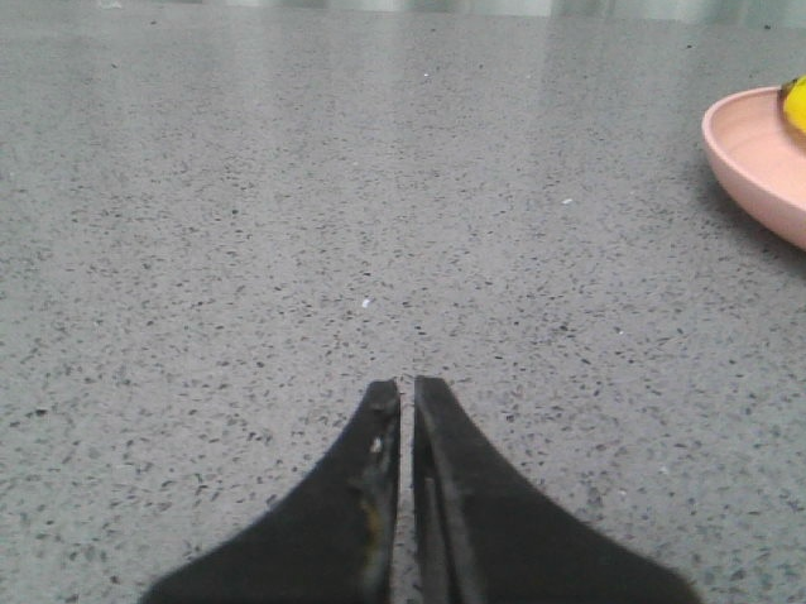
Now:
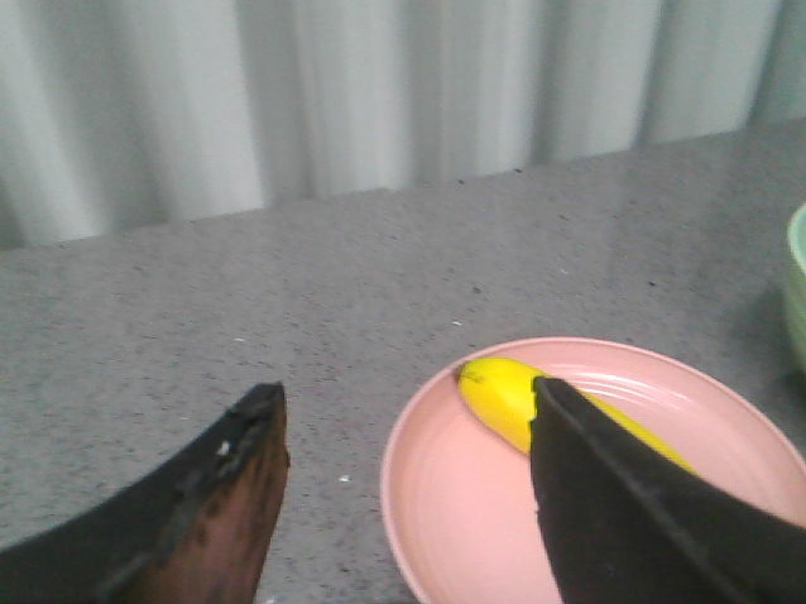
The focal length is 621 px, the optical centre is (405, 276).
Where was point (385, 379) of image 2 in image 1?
[679, 115]
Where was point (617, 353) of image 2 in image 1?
out of view
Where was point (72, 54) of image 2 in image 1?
out of view
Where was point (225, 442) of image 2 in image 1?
on the gripper
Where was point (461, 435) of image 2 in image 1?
[770, 147]
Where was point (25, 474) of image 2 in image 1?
[340, 106]
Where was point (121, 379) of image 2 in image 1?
[420, 78]
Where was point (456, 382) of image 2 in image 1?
[782, 99]
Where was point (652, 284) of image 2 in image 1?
out of view
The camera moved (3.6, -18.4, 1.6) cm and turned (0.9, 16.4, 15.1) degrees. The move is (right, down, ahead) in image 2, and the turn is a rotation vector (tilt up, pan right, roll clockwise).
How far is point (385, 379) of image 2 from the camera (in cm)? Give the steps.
In image 1: (679, 115)
Lens distortion: small
Corrected for the turn = (679, 115) rotated by (-0.9, -16.4, -15.1) degrees = (442, 97)
Disparity in y = 97 - 379 = -282 px
Pixels from centre = 97 - 276 = -179 px
Depth = (focal length · move down - pixels from centre · move ahead) / disparity = (621 · (-18.4) - (-179) · 1.6) / (-282) = (-11426.4 - (-286.4)) / (-282) = -11140 / (-282) = 39.5 cm
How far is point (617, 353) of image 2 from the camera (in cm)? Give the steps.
In image 1: out of view, so can't triangulate
Estimated depth ≈ 37.1 cm
